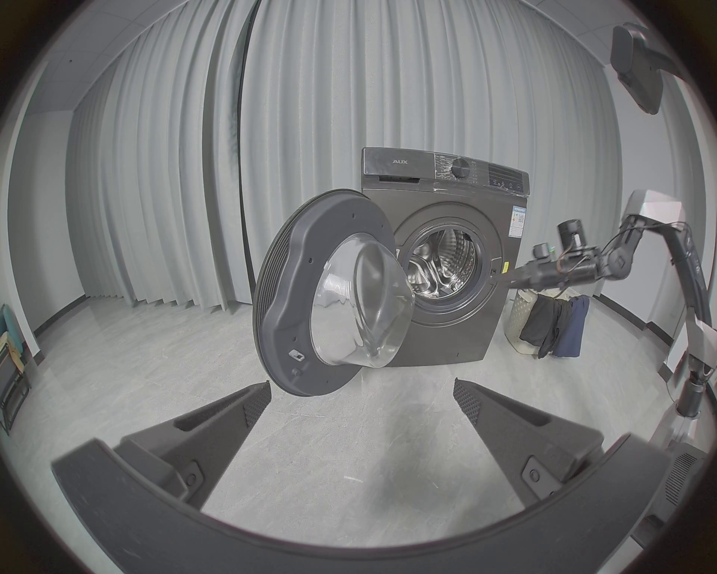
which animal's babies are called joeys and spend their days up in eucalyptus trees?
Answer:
that's the koala, whose babies are called joeys.
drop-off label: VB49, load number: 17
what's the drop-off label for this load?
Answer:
the drop-off label is VB49.
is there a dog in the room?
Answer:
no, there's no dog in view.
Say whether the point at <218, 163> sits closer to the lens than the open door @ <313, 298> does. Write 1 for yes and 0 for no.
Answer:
0
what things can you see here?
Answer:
there's a front-loading washer, a robot arm, a basket with dark clothes over its side, long curtains and a black gripper.
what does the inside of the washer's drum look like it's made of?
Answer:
it looks like shiny metal, probably stainless steel.
